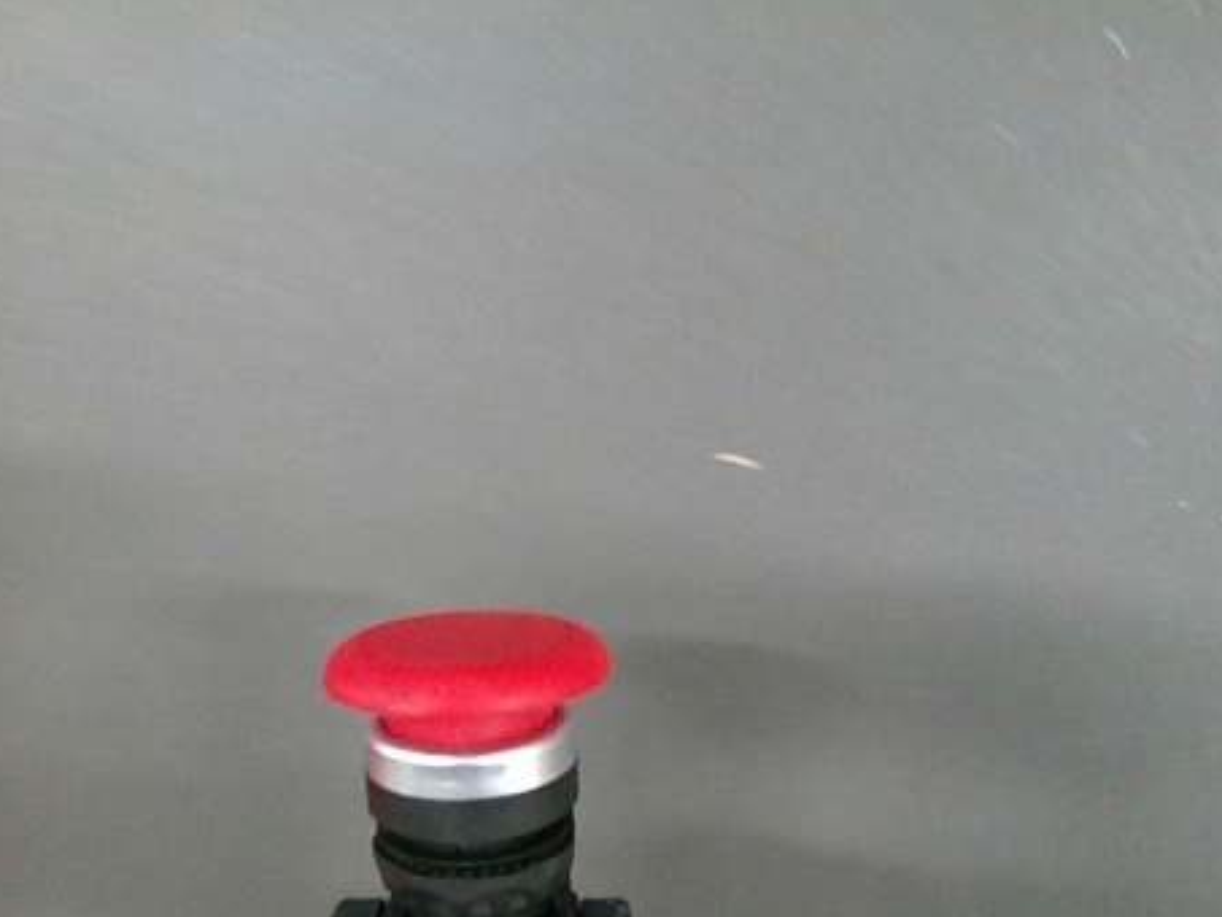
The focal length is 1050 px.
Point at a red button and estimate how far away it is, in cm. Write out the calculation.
Location: (454, 681)
Endpoints: (325, 681), (602, 681)
Apparent size = 602 − 325 = 277 px
Physical size ≈ 3.9 cm
Distance = focal length × physical size / apparent size = 1050 × 3.9 / 277 = 14.8 cm
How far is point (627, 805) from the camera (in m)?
0.236
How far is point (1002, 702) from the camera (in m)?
0.228
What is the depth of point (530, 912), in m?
0.146
